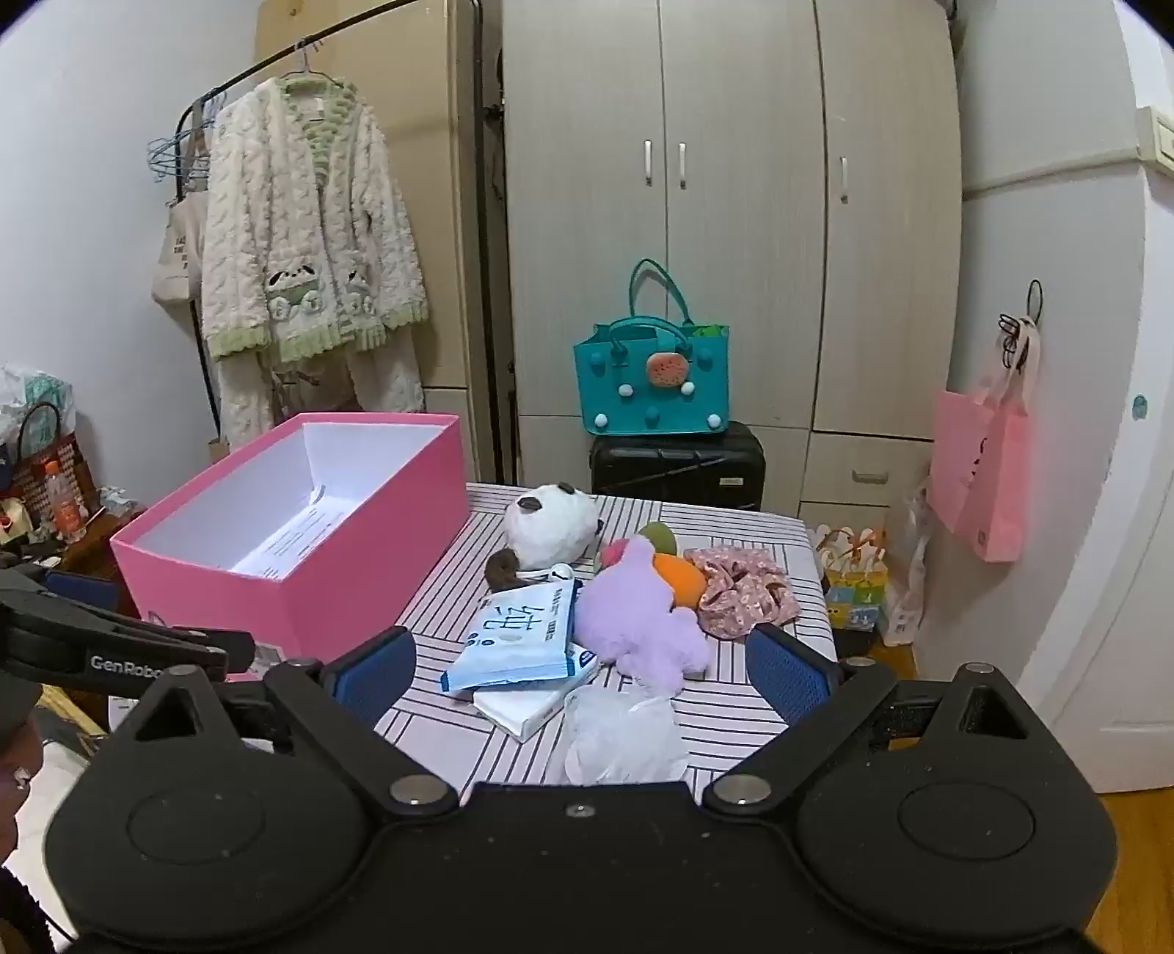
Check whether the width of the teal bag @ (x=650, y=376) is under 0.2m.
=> no
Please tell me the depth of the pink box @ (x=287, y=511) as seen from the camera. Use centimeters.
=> 53.5cm
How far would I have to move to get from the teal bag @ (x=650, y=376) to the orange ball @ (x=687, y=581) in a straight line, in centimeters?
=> 69.1cm
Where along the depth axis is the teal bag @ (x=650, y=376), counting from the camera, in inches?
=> 39.3in
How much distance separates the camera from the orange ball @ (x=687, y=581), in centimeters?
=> 38.1cm
